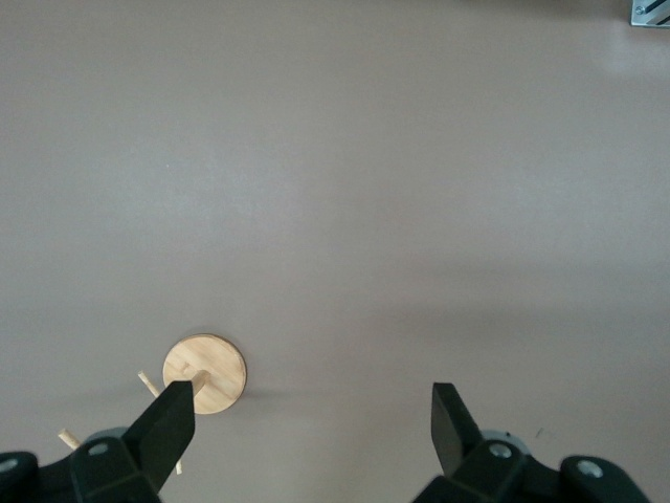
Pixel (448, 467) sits 13 centimetres from the camera.
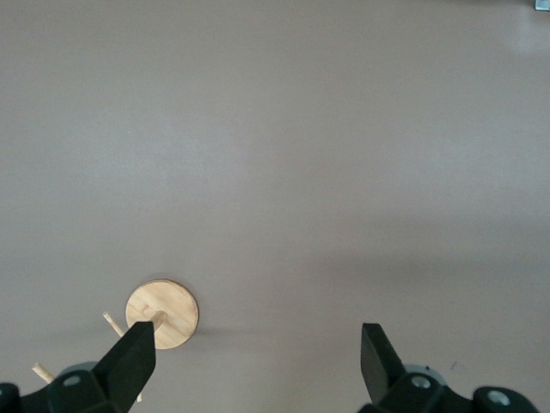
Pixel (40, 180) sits 64 centimetres from the camera.
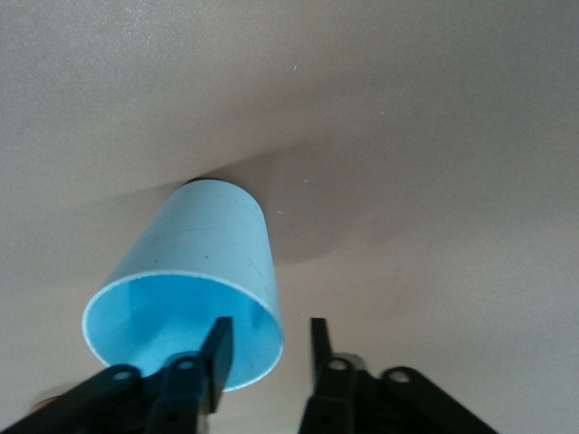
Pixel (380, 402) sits 11 centimetres from the camera.
